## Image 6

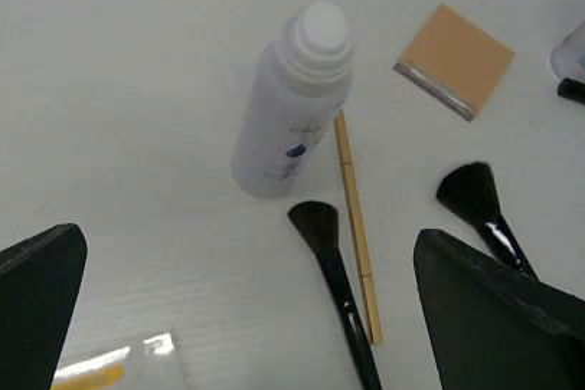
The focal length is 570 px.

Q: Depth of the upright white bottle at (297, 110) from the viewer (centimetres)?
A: 24.3
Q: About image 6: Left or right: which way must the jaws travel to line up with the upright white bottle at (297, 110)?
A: right
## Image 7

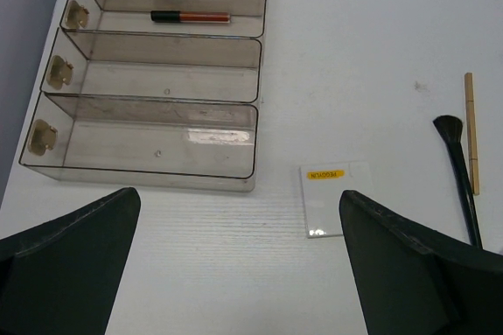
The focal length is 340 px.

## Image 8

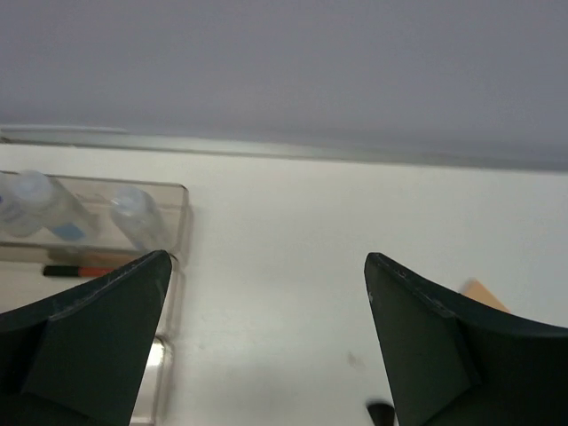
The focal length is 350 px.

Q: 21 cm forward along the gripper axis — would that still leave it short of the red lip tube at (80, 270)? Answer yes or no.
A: no
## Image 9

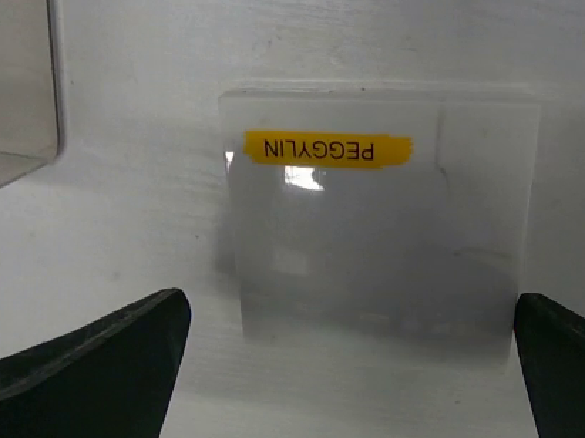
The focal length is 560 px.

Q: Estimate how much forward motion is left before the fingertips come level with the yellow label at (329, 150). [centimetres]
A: 2.4
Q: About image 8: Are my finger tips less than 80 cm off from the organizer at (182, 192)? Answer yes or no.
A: yes
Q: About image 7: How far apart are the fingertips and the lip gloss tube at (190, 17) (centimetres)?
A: 35.4
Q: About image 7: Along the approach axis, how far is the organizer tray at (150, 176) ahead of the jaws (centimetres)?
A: 11.7
